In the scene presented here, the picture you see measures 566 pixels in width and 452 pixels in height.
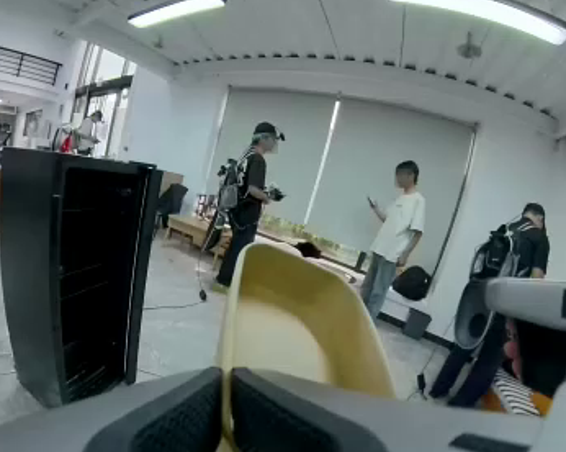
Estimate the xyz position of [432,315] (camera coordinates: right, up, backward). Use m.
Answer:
(1.827, -1.003, -2.772)

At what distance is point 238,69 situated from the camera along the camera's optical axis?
3.351 metres

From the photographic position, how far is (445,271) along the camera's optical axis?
276.4cm

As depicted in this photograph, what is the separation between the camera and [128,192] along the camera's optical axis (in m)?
0.753

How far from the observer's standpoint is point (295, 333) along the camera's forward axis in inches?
7.03

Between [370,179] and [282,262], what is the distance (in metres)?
3.240

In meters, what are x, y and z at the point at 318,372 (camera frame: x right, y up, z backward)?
(0.029, -0.103, -0.162)

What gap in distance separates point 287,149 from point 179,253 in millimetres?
2046

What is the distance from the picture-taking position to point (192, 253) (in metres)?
3.111

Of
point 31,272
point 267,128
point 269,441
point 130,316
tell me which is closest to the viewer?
point 269,441

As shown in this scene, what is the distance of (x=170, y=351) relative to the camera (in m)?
1.260

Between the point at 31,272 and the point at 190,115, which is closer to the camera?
the point at 31,272

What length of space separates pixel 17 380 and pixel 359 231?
135.73 inches

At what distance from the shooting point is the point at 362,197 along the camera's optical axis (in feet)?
10.495

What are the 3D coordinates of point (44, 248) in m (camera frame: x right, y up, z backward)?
(-0.597, -0.045, -0.441)

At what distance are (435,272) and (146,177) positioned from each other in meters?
3.249

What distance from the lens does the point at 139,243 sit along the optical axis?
2.591ft

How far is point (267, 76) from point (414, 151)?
2.195m

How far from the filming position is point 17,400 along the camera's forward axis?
1.589 feet

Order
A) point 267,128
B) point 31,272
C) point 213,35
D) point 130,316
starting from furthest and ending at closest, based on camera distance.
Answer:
1. point 213,35
2. point 267,128
3. point 130,316
4. point 31,272

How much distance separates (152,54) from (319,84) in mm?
2638

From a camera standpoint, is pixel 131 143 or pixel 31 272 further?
pixel 131 143
